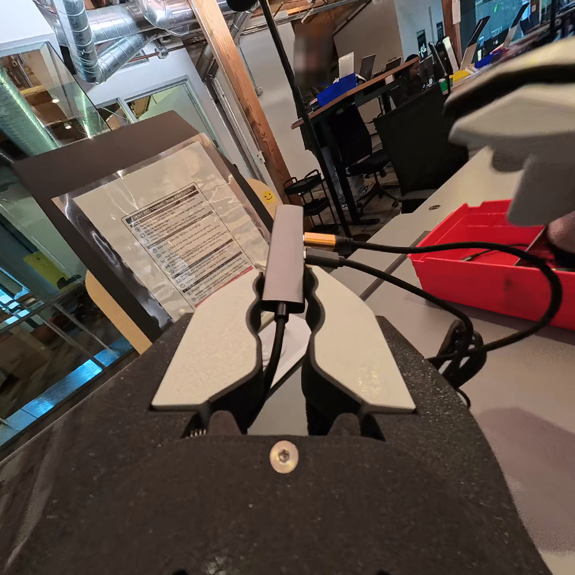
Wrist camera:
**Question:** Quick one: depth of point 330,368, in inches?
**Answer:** 2.8 inches

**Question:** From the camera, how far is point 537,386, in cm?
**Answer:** 29.2 centimeters

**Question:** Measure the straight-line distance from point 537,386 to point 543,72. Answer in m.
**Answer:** 0.345 meters

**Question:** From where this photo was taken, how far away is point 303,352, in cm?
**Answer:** 50.0 centimeters

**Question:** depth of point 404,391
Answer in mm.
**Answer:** 66 millimeters

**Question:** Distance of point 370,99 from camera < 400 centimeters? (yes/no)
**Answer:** yes

